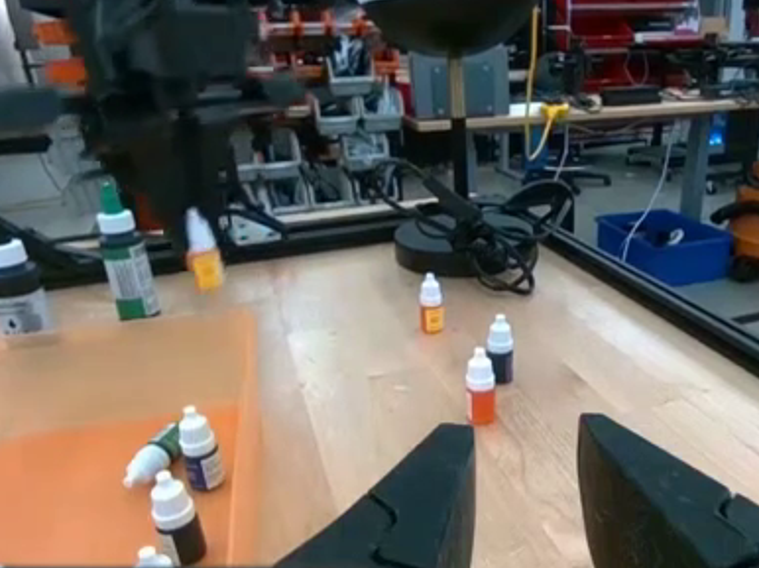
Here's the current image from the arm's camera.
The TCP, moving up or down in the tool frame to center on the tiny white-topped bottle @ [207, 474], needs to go 0.140 m down.
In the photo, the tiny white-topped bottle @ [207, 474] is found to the left of the gripper.
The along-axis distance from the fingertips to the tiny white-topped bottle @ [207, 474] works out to 0.200 m.
